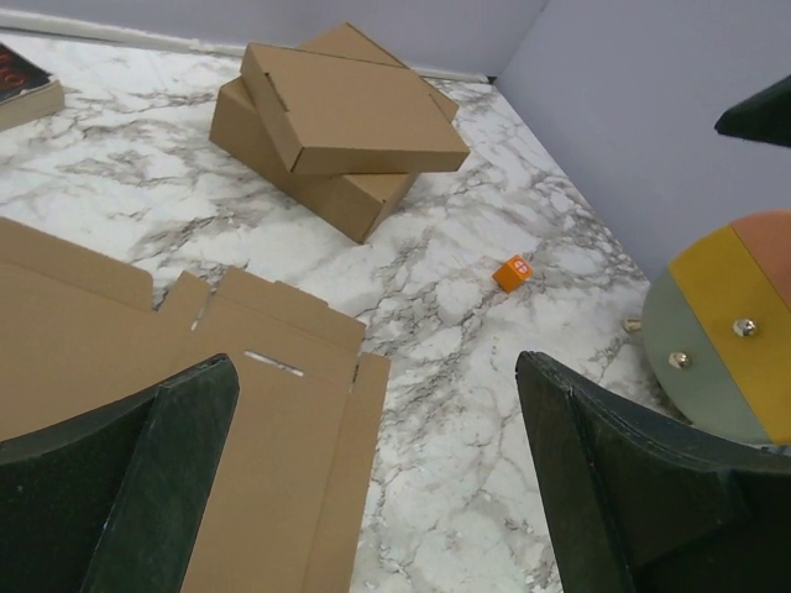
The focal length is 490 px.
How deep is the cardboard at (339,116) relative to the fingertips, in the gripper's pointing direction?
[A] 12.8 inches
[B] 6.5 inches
[A] 12.8 inches
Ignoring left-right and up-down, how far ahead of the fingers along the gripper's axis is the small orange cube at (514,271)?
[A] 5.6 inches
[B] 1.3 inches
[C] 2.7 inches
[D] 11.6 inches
[D] 11.6 inches
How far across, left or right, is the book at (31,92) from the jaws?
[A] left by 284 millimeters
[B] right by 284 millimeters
[A] left by 284 millimeters
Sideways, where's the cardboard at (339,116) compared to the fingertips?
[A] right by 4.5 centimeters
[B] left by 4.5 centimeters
[B] left by 4.5 centimeters
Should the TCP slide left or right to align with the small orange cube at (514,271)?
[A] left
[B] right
[B] right
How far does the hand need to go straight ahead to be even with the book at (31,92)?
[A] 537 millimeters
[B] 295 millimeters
[B] 295 millimeters
